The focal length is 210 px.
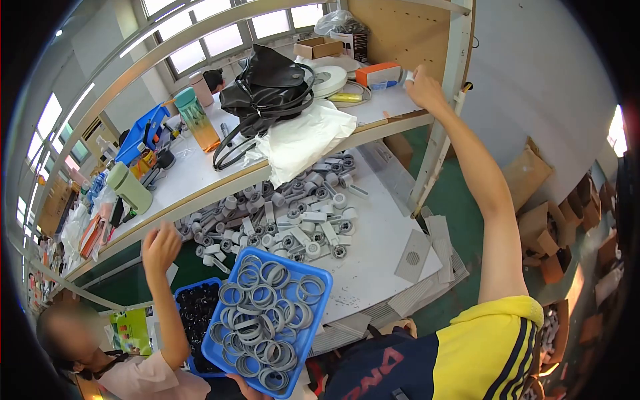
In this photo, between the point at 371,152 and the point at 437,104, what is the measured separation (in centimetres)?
79.8

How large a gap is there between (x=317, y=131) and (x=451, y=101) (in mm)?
390

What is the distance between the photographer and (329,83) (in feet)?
1.711

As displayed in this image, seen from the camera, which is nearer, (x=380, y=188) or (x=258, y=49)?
(x=258, y=49)

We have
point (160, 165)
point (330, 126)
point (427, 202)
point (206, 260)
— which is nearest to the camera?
point (330, 126)

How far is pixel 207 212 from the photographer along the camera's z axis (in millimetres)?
1015

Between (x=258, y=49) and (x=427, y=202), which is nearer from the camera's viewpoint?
(x=258, y=49)

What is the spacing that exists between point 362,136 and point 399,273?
560mm

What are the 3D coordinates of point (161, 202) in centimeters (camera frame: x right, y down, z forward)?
(-43.9, -0.3, 44.4)

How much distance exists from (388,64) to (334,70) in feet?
0.653

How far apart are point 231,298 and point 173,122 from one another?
786 mm

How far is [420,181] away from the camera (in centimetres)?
74.4

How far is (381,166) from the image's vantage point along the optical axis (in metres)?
1.028

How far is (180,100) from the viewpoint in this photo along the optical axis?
0.376m

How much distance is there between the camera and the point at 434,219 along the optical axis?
878mm

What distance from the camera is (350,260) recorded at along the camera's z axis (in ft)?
2.648

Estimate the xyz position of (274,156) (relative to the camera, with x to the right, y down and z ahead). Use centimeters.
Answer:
(-9.7, -10.2, 43.2)

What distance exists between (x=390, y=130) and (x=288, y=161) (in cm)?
28.2

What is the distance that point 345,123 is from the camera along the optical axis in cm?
43.4

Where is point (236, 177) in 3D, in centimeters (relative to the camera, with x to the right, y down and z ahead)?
(-19.5, -6.2, 45.2)

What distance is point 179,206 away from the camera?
43.7 cm

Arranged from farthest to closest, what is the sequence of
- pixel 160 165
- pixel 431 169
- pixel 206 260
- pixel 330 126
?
pixel 206 260 → pixel 431 169 → pixel 160 165 → pixel 330 126

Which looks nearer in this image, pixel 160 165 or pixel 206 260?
pixel 160 165
